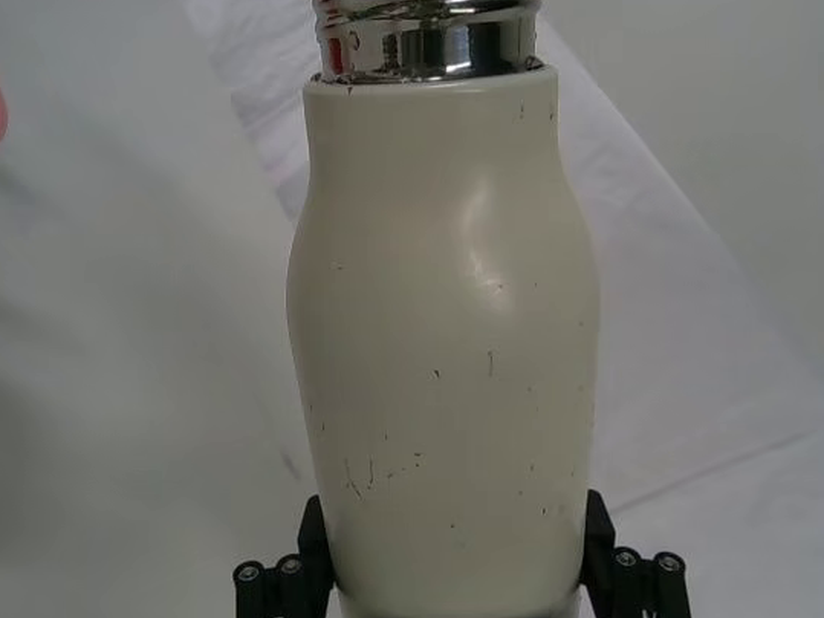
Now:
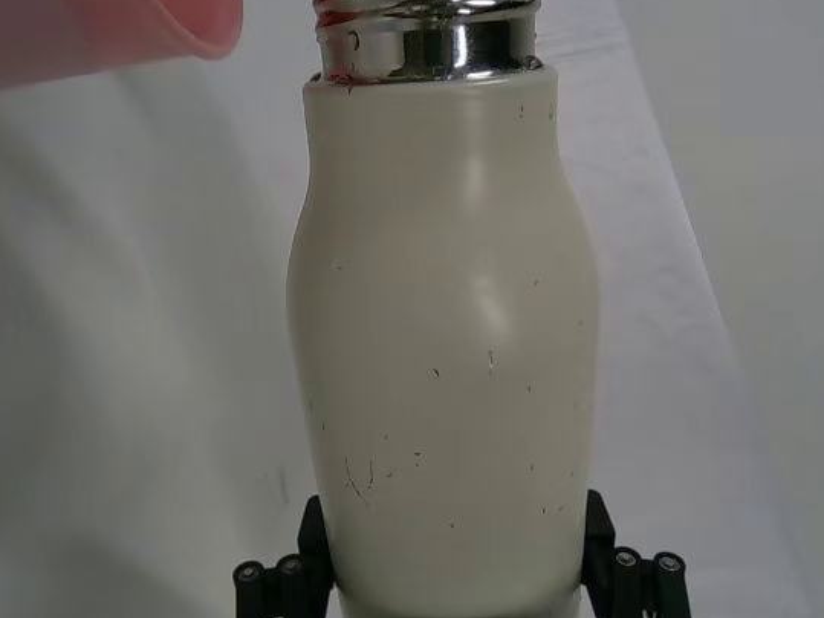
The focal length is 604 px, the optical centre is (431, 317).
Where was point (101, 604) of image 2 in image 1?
[123, 587]
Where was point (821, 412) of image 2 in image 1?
[803, 223]
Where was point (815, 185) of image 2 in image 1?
[713, 14]
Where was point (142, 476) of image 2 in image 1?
[134, 488]
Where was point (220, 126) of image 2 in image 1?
[126, 193]
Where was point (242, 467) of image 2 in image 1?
[239, 461]
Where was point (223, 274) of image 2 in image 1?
[169, 313]
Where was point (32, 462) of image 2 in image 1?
[23, 498]
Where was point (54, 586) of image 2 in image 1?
[73, 581]
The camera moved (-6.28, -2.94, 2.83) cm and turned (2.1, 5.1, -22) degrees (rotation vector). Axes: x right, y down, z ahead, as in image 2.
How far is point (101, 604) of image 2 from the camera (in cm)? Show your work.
In image 1: (123, 587)
Lens distortion: small
Corrected for the turn = (123, 587) rotated by (-2.1, -5.1, 22) degrees = (-43, 474)
Shift in x = -43 − 101 = -144 px
Pixels from centre = -43 − 431 = -474 px
Depth = (focal length × move right − pixels from centre × move ahead) ÷ shift = (604 × (-6.28) − (-474) × 2.83) ÷ (-144) = (-3793.12 − (-1341.42)) ÷ (-144) = -2451.7 ÷ (-144) = 17.0 cm
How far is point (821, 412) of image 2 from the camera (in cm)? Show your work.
In image 1: (803, 223)
Lens distortion: small
Corrected for the turn = (803, 223) rotated by (-2.1, -5.1, 22) degrees = (737, 378)
Shift in x = 737 − 821 = -84 px
Pixels from centre = 737 − 431 = 306 px
Depth = (focal length × move right − pixels from centre × move ahead) ÷ shift = (604 × (-6.28) − 306 × 2.83) ÷ (-84) = (-3793.12 − 865.98) ÷ (-84) = -4659.1 ÷ (-84) = 55.5 cm
